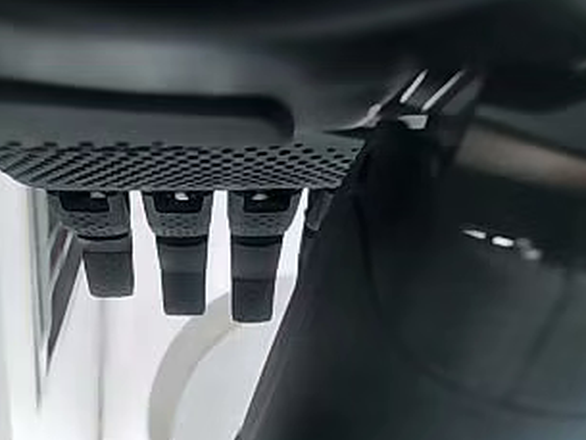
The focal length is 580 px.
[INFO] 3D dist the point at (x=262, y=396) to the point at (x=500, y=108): 4 centimeters
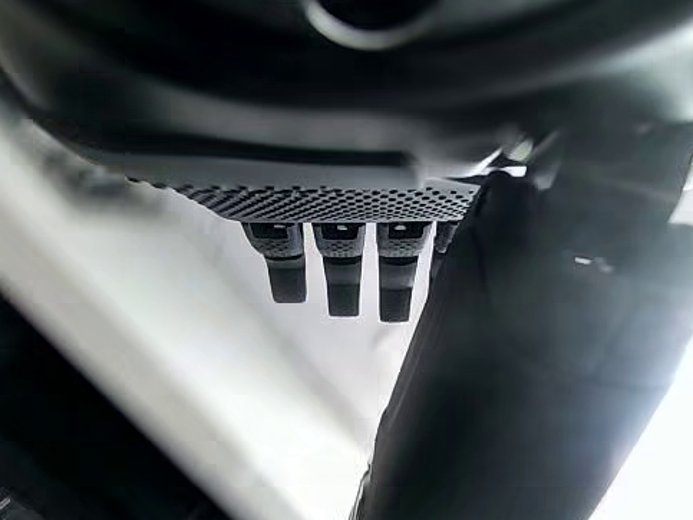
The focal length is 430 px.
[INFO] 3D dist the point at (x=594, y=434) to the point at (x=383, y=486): 3 centimeters
